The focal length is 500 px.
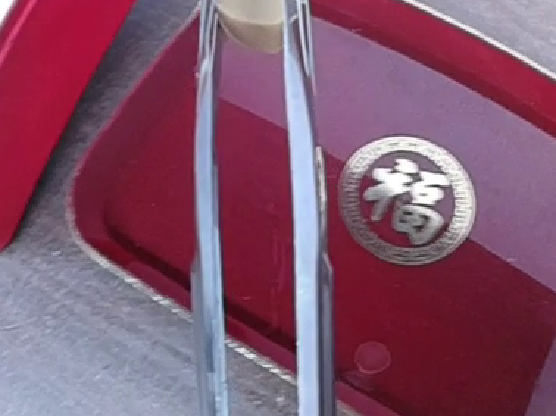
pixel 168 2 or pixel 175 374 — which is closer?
pixel 175 374

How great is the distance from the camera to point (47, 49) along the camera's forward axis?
0.531 feet

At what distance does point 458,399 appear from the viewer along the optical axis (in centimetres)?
17.3

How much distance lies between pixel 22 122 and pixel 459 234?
0.17m

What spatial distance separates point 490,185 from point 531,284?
4.5cm

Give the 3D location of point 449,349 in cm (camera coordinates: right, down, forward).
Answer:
(6.7, 5.3, 17.9)

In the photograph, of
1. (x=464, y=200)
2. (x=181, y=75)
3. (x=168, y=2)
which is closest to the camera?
(x=464, y=200)

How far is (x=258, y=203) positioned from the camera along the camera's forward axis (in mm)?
202

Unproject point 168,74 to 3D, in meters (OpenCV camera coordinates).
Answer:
(-0.048, -0.060, 0.213)

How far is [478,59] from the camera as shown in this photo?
0.688ft

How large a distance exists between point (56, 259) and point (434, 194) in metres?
0.16

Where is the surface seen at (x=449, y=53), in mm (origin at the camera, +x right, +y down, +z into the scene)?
(79, -73, 215)

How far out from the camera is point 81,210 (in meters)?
0.19

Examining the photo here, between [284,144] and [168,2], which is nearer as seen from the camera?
[284,144]

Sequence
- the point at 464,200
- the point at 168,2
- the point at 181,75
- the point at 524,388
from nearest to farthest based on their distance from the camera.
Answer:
the point at 524,388 → the point at 464,200 → the point at 181,75 → the point at 168,2

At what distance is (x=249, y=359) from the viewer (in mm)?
183

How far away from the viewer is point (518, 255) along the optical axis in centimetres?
19.0

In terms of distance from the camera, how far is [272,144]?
0.689 feet

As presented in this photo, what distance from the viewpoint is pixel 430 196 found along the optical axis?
20.0 cm

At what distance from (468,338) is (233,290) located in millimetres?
94

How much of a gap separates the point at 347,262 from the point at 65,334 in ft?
0.39

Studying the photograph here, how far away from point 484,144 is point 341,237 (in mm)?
78

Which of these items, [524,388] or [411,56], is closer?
[524,388]
